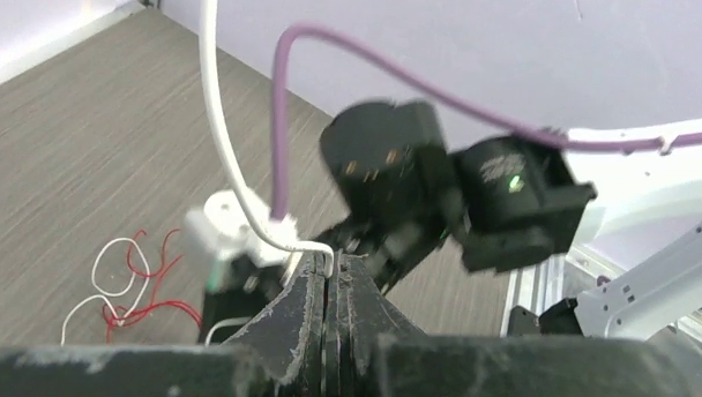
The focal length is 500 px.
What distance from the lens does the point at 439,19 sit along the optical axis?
0.71 m

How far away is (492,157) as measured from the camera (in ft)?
0.96

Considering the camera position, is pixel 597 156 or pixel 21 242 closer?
pixel 597 156

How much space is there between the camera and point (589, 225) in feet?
0.98

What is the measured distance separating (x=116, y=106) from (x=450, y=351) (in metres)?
0.70

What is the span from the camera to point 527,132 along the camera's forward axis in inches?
11.76

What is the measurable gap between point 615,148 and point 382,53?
0.51 meters

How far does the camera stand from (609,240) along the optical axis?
83.3cm

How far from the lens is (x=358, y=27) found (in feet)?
2.47

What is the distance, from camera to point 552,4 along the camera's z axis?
0.64 meters

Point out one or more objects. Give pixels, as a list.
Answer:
- white cable (221, 115)

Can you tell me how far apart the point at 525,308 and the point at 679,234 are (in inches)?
11.16

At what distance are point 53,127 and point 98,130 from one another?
4.9 centimetres

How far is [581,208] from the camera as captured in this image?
28.4 centimetres

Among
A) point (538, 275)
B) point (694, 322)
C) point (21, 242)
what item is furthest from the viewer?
point (694, 322)

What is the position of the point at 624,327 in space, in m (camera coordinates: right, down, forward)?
(0.271, 0.128, 0.497)

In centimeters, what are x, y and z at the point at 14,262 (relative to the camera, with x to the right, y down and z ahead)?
(-32.9, 6.3, 47.8)

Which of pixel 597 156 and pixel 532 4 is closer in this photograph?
pixel 597 156
